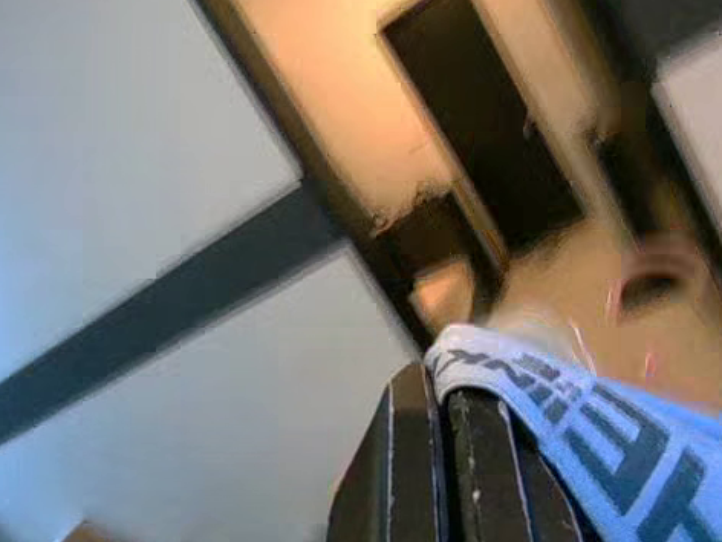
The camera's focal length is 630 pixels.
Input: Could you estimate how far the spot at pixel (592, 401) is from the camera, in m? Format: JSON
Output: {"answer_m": 0.09}
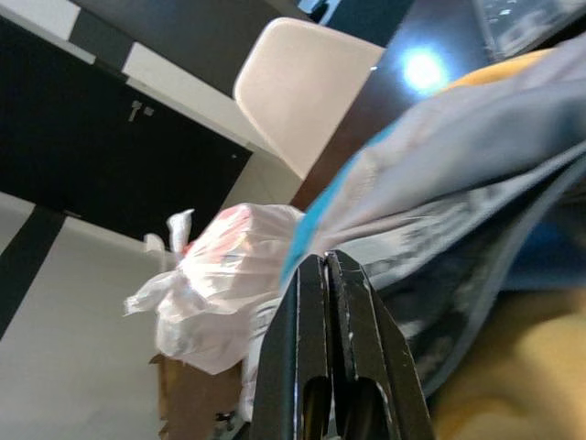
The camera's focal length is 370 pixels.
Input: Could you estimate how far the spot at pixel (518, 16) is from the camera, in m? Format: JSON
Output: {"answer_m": 0.28}
